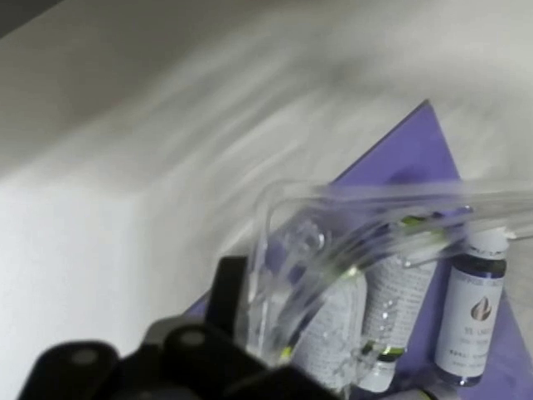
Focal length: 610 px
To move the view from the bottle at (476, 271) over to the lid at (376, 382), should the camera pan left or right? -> Left.
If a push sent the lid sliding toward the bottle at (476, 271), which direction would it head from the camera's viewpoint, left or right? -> Right.
